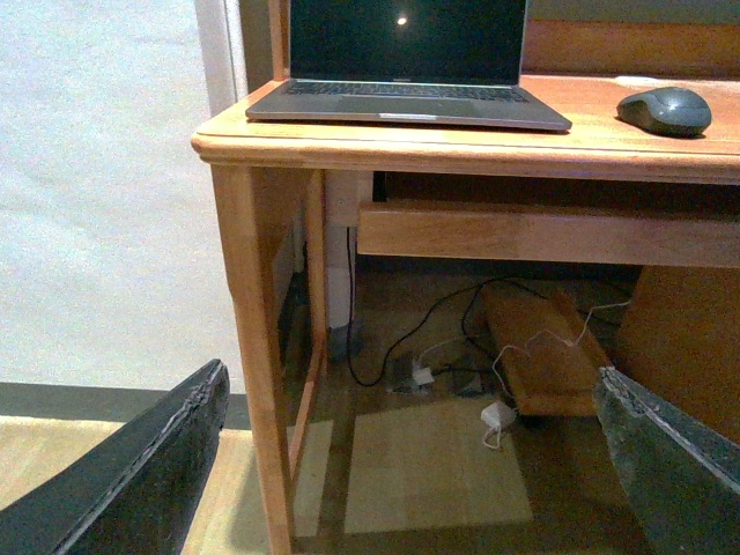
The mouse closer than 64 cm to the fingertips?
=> Yes
